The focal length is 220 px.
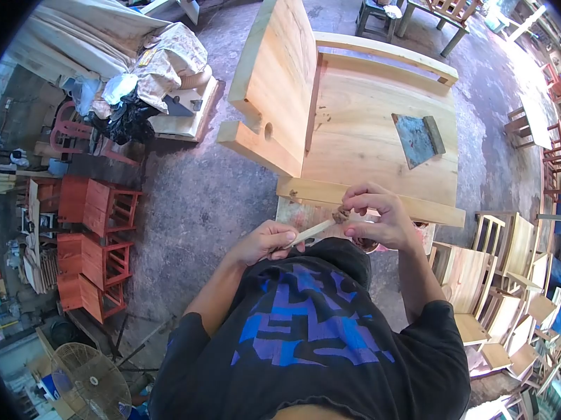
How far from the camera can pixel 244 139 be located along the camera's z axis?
22.4 cm

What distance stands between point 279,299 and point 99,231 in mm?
1861

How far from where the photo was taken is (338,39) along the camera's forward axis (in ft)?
1.327

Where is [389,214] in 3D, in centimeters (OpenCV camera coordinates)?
(15.7, 0.5, 28.3)

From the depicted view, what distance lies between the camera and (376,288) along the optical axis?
4.686 feet

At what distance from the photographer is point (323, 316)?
0.288 metres

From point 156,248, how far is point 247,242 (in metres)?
1.840

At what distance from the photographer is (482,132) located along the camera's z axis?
1.308 meters

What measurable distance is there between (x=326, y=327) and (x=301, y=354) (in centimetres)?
6.1

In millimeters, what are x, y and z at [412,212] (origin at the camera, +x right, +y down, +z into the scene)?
(262, 3, 371)

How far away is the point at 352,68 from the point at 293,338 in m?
0.608

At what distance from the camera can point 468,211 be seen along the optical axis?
134.2cm

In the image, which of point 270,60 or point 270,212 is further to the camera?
point 270,212

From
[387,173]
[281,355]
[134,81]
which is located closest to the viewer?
[281,355]

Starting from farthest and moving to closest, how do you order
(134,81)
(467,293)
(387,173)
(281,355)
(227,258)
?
(467,293) > (134,81) > (387,173) > (227,258) > (281,355)

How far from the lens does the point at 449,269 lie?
86.0cm

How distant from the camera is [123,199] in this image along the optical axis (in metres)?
1.933

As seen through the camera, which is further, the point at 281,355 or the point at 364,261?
the point at 364,261

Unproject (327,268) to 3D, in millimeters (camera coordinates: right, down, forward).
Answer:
(103, 128, 454)

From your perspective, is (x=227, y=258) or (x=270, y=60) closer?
(x=270, y=60)

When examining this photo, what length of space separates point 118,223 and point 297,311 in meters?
2.399

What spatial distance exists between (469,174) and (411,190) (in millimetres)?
1656

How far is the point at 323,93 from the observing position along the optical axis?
465 mm
